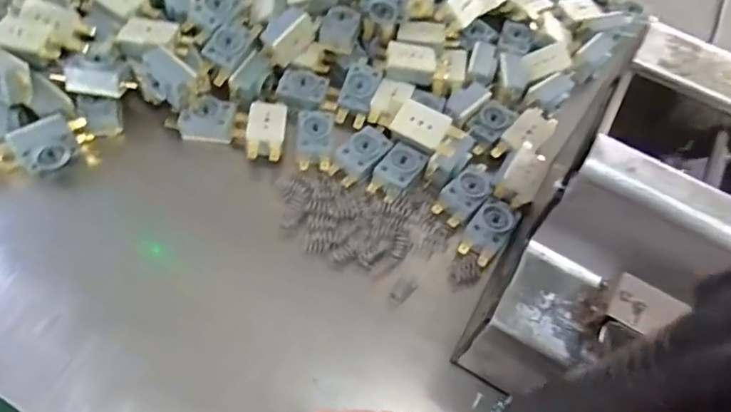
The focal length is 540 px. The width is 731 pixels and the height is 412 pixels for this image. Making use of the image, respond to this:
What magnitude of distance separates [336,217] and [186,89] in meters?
0.141

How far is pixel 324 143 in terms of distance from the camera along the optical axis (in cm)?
39.6

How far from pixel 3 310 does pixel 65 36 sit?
205 mm

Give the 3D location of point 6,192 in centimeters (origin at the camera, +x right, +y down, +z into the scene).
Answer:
(-24.7, -0.9, 37.0)

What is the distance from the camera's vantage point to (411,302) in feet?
1.201

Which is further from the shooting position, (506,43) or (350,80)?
(506,43)

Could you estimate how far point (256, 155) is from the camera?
38.6 cm

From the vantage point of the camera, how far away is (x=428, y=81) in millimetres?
431

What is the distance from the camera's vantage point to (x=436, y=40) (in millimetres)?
450

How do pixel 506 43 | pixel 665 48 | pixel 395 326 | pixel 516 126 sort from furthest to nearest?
pixel 506 43 → pixel 516 126 → pixel 395 326 → pixel 665 48

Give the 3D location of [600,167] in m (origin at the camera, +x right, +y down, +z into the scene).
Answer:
(0.104, -0.017, 0.239)

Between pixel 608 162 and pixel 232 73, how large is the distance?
0.921 ft

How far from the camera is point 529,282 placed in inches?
10.90

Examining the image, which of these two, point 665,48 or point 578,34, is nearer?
point 665,48

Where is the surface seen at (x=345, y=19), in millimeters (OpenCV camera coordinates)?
(-16, -149, 430)

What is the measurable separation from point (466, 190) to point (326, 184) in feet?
0.325

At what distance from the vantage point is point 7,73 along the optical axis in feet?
1.161

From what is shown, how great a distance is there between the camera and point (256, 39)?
415 mm

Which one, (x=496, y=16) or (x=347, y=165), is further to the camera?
(x=496, y=16)

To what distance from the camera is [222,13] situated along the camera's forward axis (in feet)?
1.371

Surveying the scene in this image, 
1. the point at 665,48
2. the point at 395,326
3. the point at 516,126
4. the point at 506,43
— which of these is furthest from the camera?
the point at 506,43

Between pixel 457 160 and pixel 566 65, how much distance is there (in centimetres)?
14.0

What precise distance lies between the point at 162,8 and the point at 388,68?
19.0cm
